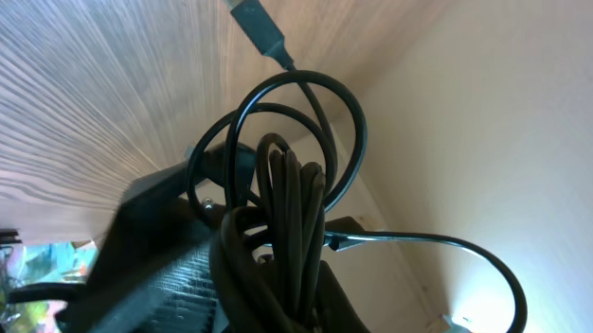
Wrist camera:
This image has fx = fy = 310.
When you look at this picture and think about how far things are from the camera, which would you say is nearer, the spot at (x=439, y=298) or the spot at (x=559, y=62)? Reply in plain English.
Measured from the camera, the closer of the spot at (x=439, y=298) and the spot at (x=559, y=62) is the spot at (x=559, y=62).
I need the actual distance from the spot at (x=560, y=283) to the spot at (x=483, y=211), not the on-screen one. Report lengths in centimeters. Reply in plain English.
Measured point to point, the spot at (x=560, y=283) and the spot at (x=483, y=211) are 17.0cm apart.
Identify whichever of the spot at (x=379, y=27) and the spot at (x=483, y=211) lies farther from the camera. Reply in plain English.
Ranking the spot at (x=379, y=27) and the spot at (x=483, y=211) by depth, the farther comes out as the spot at (x=483, y=211).
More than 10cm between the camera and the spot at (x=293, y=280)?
No
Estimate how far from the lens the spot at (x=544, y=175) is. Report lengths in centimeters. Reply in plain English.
Judging by eye, the spot at (x=544, y=175) is 47.7cm from the camera.
